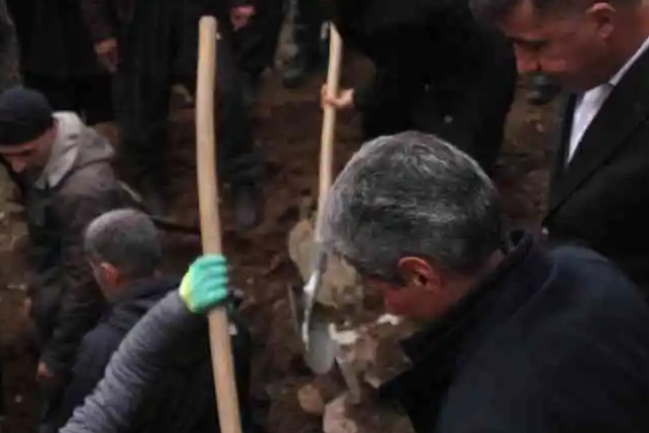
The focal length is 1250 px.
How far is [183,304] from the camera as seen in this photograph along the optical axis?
363 cm

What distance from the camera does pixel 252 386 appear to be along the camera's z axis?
16.7ft

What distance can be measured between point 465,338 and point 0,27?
3964 mm

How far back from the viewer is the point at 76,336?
4.49 meters

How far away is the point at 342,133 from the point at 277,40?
1.02 metres

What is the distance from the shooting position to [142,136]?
6065mm

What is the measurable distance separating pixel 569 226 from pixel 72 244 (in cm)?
224

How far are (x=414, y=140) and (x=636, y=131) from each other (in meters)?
0.80

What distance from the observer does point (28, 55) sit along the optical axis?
6.62 meters

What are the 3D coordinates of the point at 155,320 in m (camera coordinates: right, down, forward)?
(-0.49, 0.30, 3.64)

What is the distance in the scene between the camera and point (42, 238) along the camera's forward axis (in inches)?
195

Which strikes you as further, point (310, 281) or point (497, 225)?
point (310, 281)

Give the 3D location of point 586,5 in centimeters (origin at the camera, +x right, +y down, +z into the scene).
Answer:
(59, -48, 287)

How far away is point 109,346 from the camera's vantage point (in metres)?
3.75

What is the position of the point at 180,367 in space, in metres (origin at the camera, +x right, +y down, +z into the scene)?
(-0.42, 0.44, 3.67)

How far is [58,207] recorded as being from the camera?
474cm

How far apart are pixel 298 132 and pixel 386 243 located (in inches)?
175

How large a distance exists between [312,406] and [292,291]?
683 mm

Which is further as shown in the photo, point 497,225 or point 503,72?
point 503,72

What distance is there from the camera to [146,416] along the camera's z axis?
12.0ft
